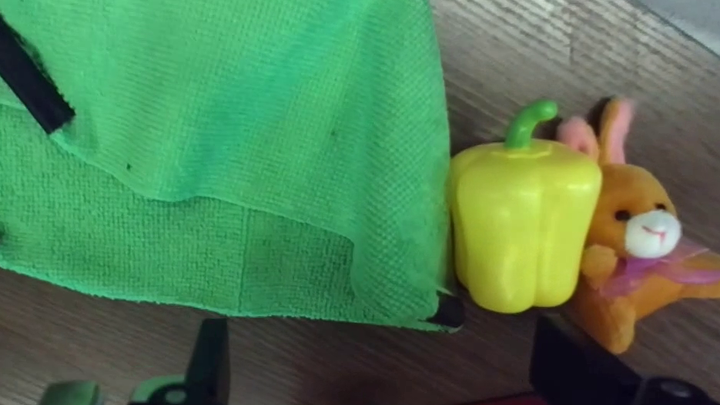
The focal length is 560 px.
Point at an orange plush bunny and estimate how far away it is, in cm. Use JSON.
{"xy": [646, 269], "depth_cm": 19.4}
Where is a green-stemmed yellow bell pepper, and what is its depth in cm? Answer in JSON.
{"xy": [523, 181], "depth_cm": 17.3}
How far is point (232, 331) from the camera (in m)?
0.244
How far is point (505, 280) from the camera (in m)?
0.188
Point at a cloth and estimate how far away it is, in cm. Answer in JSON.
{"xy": [232, 192], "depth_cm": 21.6}
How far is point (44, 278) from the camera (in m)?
0.230
